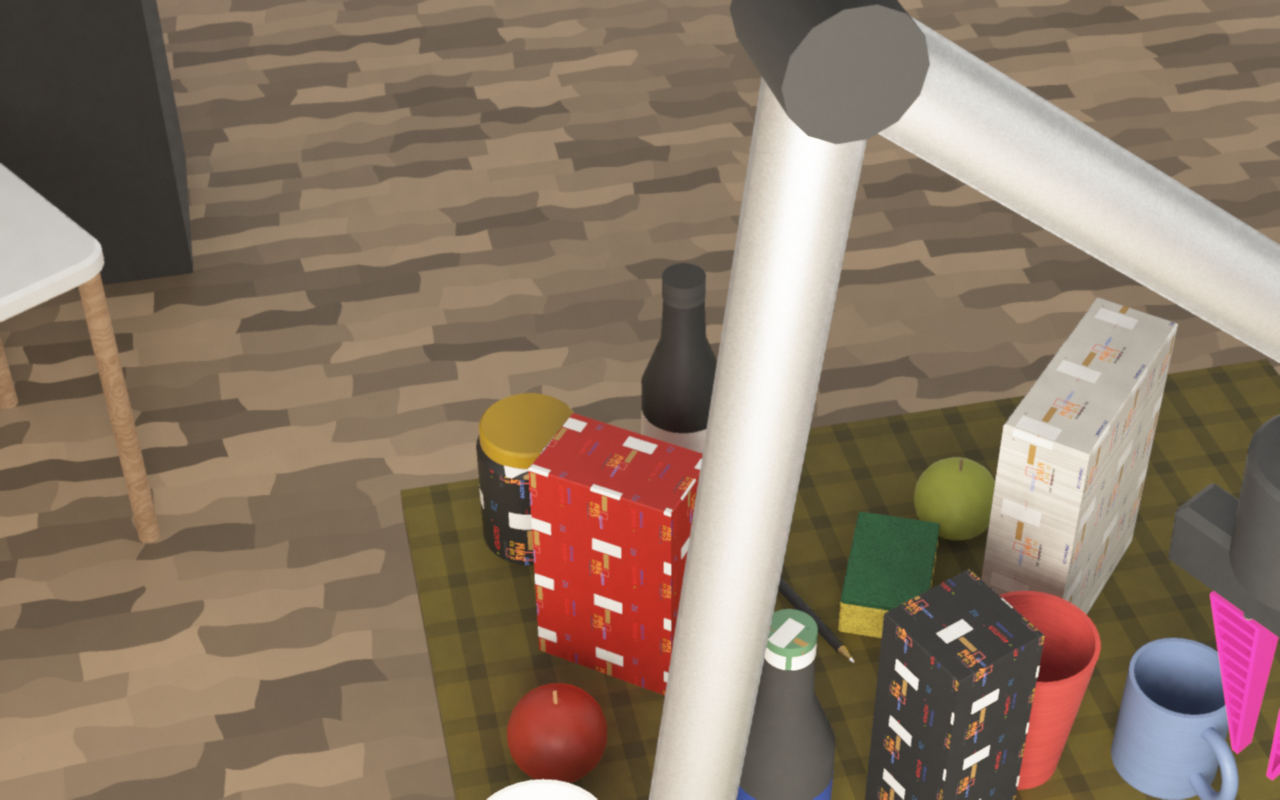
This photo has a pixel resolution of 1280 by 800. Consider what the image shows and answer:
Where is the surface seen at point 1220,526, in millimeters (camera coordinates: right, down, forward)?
(294, 64, 979)

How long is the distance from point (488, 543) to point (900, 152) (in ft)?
6.563

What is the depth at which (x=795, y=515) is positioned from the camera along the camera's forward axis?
1.470m

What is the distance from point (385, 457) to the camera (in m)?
2.691

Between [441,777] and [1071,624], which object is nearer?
[1071,624]

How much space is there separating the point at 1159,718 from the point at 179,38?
2807mm

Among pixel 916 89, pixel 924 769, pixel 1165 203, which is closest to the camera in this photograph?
pixel 916 89

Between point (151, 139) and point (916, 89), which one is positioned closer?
point (916, 89)

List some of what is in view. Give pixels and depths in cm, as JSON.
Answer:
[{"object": "bottle", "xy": [788, 720], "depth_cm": 108.6}, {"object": "mug", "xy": [1168, 738], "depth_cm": 122.4}]

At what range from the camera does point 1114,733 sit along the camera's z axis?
1.285 meters

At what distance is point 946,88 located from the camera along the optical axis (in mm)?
702

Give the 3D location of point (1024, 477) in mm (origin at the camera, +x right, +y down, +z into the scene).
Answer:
(249, 50, 1249)

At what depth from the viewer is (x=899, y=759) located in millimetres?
1192

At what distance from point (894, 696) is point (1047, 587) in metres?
0.181

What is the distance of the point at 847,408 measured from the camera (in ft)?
9.067

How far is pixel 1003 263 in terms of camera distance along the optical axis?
3032 mm

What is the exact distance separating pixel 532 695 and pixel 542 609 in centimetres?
9.0

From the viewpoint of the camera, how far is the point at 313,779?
2.255 metres
